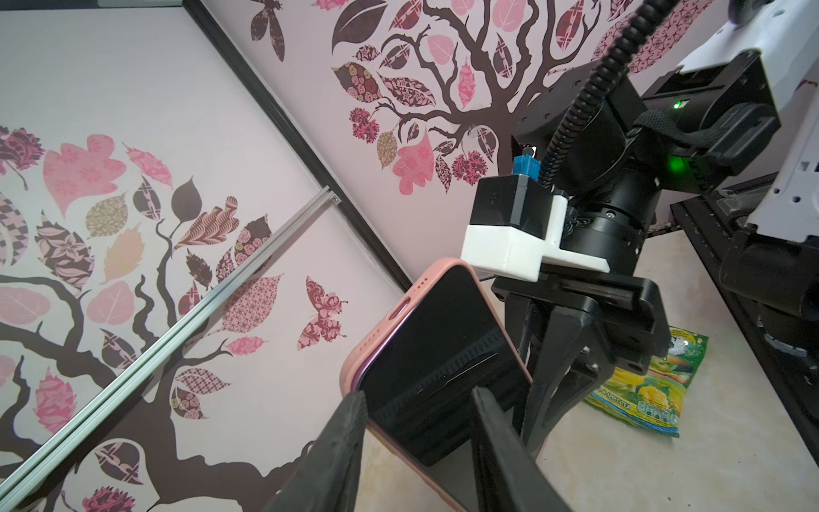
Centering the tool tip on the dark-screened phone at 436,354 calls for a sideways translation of 0.011 meters to the right.
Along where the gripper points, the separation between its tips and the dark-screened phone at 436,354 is 0.029 meters.
